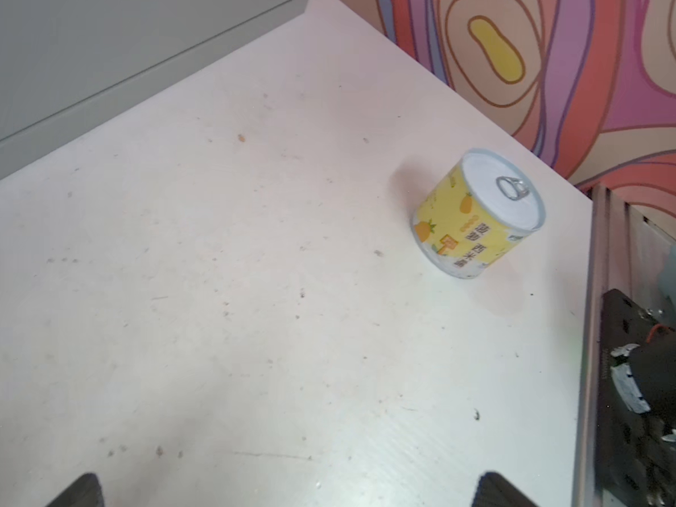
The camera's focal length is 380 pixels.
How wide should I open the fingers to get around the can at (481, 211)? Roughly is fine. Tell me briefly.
I'd put it at 7 cm.
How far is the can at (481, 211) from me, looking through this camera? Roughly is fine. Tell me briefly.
It's about 27 cm away.
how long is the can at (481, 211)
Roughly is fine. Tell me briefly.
Roughly 10 cm.
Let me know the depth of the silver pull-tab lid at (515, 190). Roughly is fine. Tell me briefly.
Roughly 29 cm from the viewpoint.
